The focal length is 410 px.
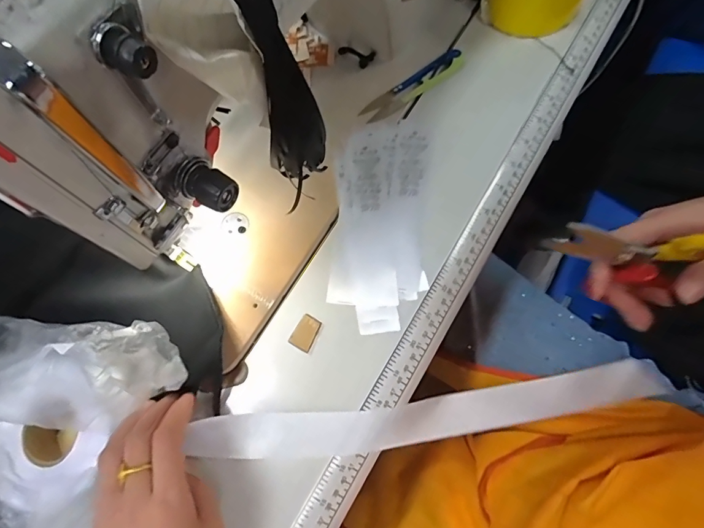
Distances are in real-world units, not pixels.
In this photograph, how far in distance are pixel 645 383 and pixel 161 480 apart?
1.237ft

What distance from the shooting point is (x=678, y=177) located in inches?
24.78

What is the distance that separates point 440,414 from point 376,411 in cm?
5.9

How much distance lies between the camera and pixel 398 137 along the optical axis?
0.371 m

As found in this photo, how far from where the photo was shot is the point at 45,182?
162 mm

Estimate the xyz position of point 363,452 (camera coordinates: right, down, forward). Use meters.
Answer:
(0.007, 0.136, 0.296)

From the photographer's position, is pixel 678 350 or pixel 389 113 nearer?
pixel 389 113

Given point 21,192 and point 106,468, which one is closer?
point 21,192

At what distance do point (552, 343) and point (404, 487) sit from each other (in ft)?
0.725

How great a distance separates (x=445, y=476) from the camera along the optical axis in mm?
438

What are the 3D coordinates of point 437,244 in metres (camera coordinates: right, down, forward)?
(0.068, -0.016, 0.336)

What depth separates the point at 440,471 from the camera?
1.451ft

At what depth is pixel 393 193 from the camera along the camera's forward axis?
352mm

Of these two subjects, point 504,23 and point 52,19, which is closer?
point 52,19

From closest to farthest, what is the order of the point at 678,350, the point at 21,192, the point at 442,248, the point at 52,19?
1. the point at 52,19
2. the point at 21,192
3. the point at 442,248
4. the point at 678,350

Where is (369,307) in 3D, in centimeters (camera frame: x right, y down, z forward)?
(1.3, 3.4, 31.8)

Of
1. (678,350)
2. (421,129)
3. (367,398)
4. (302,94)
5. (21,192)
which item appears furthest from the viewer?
(678,350)

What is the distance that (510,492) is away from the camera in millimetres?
384

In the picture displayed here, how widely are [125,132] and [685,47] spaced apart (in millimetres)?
911

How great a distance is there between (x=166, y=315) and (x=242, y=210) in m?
0.110

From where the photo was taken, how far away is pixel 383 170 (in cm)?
35.8

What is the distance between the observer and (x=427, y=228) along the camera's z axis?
13.38 inches

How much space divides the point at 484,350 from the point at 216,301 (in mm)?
304
